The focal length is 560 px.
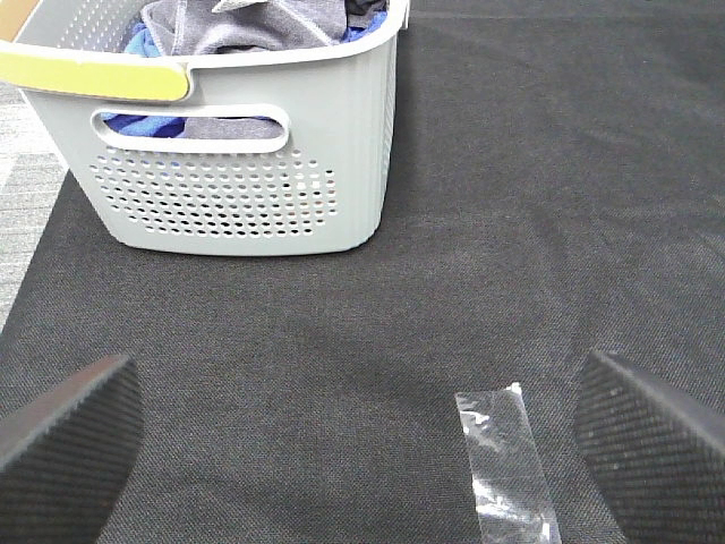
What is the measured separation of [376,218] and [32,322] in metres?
0.27

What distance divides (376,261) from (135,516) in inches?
9.41

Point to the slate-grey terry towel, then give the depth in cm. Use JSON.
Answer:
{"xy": [244, 23], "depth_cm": 45.4}

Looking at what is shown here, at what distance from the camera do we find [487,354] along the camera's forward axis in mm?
396

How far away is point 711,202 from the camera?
482 millimetres

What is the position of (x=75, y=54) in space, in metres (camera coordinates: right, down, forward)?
(-0.155, -0.104, 0.307)

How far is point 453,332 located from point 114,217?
0.878ft

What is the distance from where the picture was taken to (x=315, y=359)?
0.40m

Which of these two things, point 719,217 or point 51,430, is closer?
point 51,430

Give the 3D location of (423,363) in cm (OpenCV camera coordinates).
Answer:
(4.4, 8.1, 39.2)

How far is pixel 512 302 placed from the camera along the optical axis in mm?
423

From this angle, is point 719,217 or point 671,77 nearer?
point 719,217

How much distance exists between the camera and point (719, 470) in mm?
79

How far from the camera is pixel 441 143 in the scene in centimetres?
54.0

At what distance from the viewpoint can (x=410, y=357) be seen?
39.6 cm

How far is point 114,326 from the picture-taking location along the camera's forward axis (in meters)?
0.42

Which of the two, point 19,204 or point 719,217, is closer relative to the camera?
point 719,217

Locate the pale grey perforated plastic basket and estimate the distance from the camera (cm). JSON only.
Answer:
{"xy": [239, 193], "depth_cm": 38.8}

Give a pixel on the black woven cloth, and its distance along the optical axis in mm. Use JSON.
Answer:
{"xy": [544, 170], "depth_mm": 513}

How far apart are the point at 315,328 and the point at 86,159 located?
0.637ft
